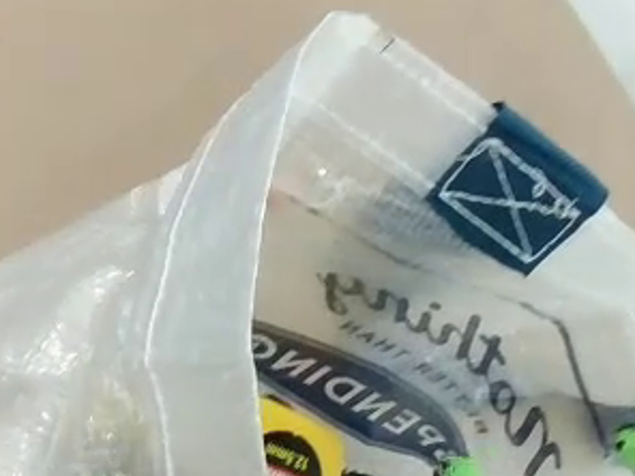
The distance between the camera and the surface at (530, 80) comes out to 68.3 cm.
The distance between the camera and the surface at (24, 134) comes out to 35.9 cm.
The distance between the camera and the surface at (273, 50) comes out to 48.2 cm.
